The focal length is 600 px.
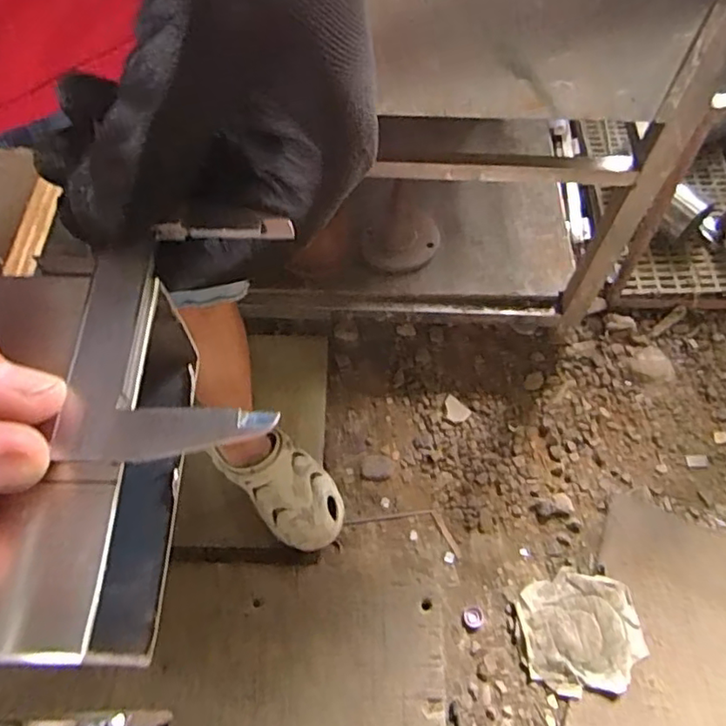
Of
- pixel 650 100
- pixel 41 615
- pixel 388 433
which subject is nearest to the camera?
pixel 41 615

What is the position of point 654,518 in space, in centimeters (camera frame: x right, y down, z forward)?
(48.6, 25.9, 100.0)

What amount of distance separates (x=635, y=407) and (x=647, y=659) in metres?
0.424

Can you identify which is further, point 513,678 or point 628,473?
point 628,473

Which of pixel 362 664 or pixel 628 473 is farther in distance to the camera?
pixel 628 473

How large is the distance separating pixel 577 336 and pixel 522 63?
2.044ft

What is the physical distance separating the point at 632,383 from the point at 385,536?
54.3 centimetres

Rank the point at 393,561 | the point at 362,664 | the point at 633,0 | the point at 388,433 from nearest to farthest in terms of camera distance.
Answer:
the point at 633,0
the point at 362,664
the point at 393,561
the point at 388,433

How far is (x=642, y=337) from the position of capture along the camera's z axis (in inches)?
45.32

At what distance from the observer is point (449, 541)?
99.3cm

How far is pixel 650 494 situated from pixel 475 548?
1.042ft

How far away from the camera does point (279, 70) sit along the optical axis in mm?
158

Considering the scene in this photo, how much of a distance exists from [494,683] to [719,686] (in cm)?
32.6

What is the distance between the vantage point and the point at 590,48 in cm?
62.5

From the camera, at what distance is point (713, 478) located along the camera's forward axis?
1.042 meters

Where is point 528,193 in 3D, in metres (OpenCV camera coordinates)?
(0.323, -0.330, 1.168)

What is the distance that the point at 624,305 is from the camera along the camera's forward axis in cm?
116.9

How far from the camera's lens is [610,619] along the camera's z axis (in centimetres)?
91.0

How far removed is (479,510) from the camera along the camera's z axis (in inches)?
40.06

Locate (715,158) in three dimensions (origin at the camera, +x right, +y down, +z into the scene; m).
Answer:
(0.767, -0.445, 1.305)

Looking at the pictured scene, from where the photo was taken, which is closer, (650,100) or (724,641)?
(650,100)

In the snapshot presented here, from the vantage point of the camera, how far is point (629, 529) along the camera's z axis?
98.9 cm

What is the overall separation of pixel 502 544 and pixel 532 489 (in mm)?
113
